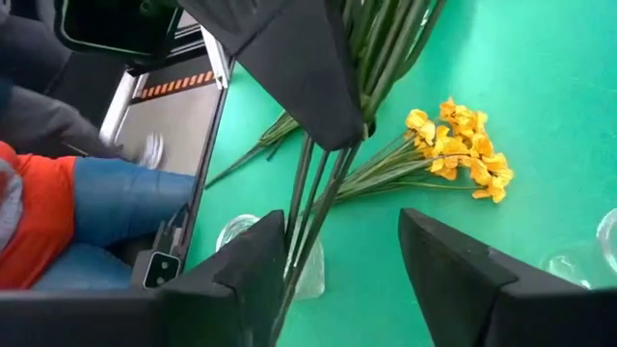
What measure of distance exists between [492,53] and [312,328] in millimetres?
368

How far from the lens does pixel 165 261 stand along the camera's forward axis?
0.373 metres

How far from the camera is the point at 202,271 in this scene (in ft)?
0.211

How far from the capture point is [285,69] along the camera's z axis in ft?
0.237

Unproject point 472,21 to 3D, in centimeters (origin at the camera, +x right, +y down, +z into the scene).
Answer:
(21.3, -19.4, 40.0)

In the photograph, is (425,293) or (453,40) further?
(453,40)

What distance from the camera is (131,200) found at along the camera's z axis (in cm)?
75.8

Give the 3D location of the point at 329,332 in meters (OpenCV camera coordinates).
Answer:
(0.021, 0.152, 0.297)

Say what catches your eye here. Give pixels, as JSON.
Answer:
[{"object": "stems", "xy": [308, 208]}]

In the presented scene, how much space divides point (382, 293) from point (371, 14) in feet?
0.892

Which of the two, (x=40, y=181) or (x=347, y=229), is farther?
(x=40, y=181)

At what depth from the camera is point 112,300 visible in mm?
35

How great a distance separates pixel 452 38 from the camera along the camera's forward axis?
0.401 m

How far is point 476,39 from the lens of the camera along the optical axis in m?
0.386

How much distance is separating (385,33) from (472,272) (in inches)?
2.34

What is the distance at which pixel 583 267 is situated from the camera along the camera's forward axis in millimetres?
248

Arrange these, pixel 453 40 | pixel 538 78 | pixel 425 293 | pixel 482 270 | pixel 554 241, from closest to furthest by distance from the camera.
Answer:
pixel 482 270 → pixel 425 293 → pixel 554 241 → pixel 538 78 → pixel 453 40

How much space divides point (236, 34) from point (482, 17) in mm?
435
